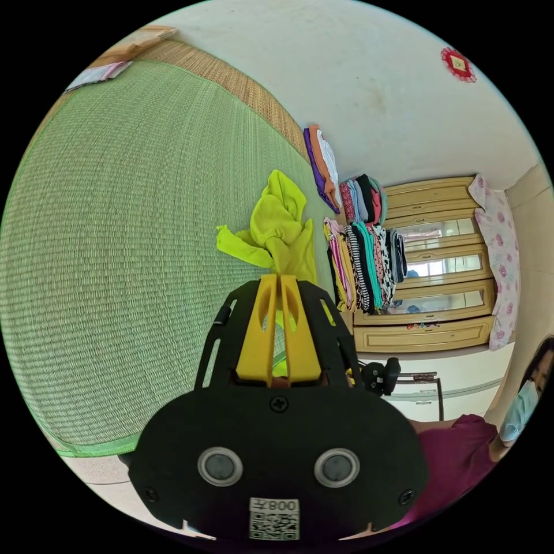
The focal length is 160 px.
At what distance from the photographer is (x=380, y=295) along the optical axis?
0.744 m

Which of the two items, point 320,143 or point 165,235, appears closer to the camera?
point 165,235

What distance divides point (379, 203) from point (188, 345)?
1839 millimetres

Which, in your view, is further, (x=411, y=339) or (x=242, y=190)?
(x=411, y=339)

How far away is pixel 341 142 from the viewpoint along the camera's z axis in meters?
1.009

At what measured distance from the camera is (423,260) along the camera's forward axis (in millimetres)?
1571

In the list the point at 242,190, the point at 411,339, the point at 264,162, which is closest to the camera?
the point at 242,190

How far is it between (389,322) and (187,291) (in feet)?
8.011

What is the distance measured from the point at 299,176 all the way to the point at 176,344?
2.796 ft

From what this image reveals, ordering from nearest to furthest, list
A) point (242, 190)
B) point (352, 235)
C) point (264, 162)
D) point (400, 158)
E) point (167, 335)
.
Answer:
point (167, 335) → point (242, 190) → point (264, 162) → point (352, 235) → point (400, 158)

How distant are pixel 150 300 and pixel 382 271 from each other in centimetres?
92.3

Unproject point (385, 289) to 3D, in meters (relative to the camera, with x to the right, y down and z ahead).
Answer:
(0.548, 0.038, 0.732)

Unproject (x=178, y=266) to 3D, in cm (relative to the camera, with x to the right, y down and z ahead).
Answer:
(-17.3, -2.7, 24.7)

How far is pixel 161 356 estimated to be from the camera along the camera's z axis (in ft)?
0.657

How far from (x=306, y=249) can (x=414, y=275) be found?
6.650 ft

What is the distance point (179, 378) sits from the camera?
212 mm

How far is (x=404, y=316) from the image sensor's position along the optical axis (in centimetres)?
178.6

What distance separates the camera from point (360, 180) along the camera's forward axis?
1.382 metres

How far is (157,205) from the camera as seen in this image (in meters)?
0.215

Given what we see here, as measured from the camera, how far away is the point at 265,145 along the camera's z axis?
0.478 meters

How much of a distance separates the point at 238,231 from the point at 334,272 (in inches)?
26.29

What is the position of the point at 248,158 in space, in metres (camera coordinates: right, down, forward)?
(-0.093, -0.374, 0.406)

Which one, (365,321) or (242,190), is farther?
(365,321)
